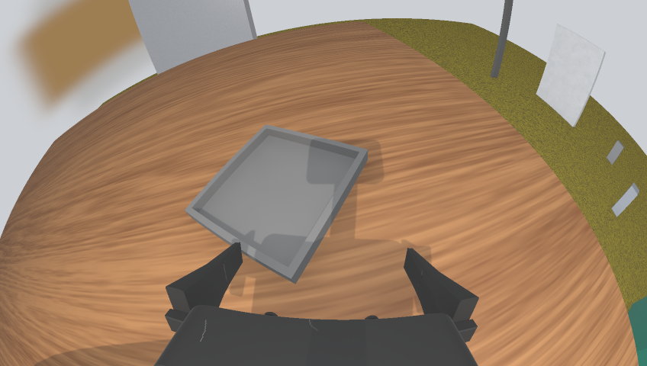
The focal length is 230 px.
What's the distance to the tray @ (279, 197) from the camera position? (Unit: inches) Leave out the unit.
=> 7.8
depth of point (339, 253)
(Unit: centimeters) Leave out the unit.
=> 16.2
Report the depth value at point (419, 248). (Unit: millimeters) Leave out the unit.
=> 155
